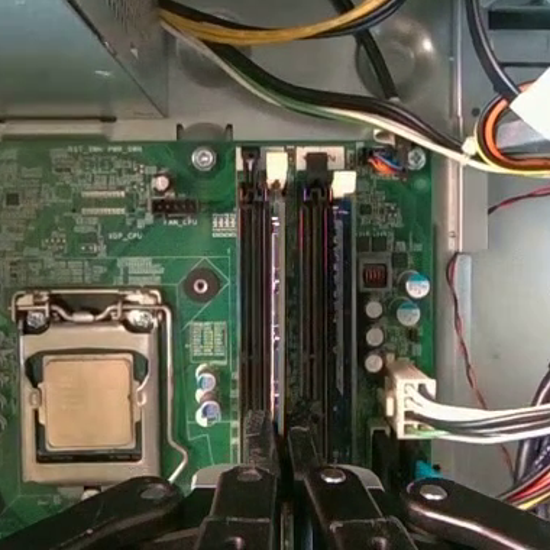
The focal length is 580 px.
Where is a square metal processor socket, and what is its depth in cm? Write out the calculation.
Pixel: (87, 413)
Edge pixels: (87, 355), (87, 450)
Span in pixels = 450 - 355 = 95 px
Actual span ≈ 3.3 cm
Distance = focal length · actual span / span in pixels = 580 · 3.3 / 95 = 20.1 cm
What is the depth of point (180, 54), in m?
0.206
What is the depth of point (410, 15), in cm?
20.8
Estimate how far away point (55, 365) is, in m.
0.192
